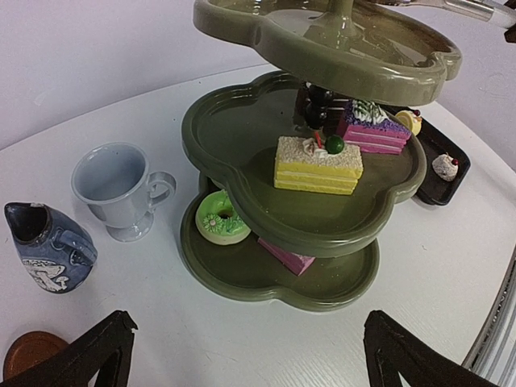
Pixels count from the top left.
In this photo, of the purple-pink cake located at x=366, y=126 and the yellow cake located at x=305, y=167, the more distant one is the purple-pink cake.
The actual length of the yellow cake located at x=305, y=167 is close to 0.066m.
